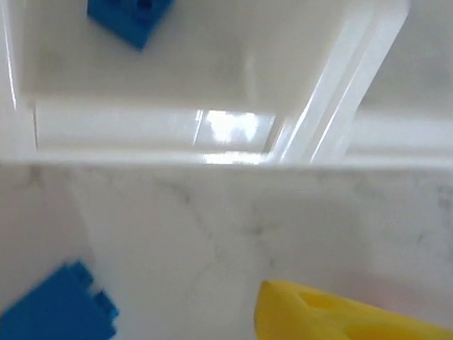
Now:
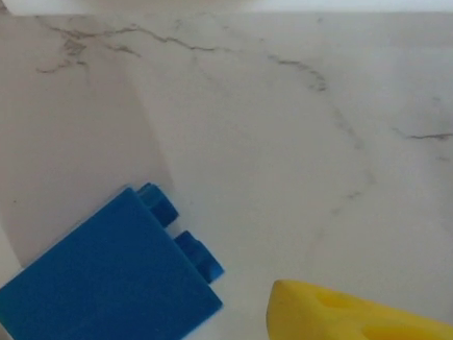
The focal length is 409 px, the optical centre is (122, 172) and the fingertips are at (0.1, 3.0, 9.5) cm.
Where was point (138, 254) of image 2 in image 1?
[69, 303]
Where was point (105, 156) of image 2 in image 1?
[52, 242]
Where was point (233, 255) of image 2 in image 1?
[133, 303]
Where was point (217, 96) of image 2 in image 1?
[123, 204]
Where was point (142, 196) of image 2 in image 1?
[72, 269]
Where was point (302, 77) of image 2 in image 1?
[176, 194]
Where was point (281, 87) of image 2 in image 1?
[163, 199]
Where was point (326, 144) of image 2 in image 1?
[190, 234]
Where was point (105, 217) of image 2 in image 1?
[50, 281]
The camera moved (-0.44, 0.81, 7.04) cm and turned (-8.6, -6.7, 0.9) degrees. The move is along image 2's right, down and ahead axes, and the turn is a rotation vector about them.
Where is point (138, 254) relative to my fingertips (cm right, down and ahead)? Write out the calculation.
Same point in image 1: (69, 303)
Lens distortion: small, but the parallax is too slight for a reliable depth
Depth by eye ~ 8.3 cm
Right of the camera = (x - centre x) * depth / focal length = (138 - 122) * 8.3 / 409 = 0.3 cm
Down from the camera = (y - centre y) * depth / focal length = (254 - 172) * 8.3 / 409 = 1.7 cm
From the fingertips = (right, down, depth) - fingertips = (0.3, 1.7, 8.3) - (0.1, 3.0, 9.5) = (0.2, -1.3, -1.2) cm
Between the fingers? maybe
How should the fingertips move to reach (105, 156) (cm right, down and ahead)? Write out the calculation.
Same point in image 1: (52, 242)
Lens distortion: small
Corrected for the turn = (52, 242) rotated by (8.6, 6.7, -0.9) degrees = (102, 180)
Shift in y = 180 - 156 = 24 px
Pixels from centre = 180 - 172 = 8 px
Depth = (focal length * move down - pixels from centre * move ahead) / shift = (409 * 0.81 - 8 * 7.04) / 24 = (331.29 - 56.32) / 24 = 274.97 / 24 = 11.5 cm
Right of the camera = (x - centre x) * depth / focal length = (105 - 122) * 11.5 / 409 = -0.5 cm
Down from the camera = (y - centre y) * depth / focal length = (156 - 172) * 11.5 / 409 = -0.4 cm
From the fingertips = (right, down, depth) - fingertips = (-0.5, -0.4, 11.5) - (0.1, 3.0, 9.5) = (-0.6, -3.4, 2.0) cm
Between the fingers? no
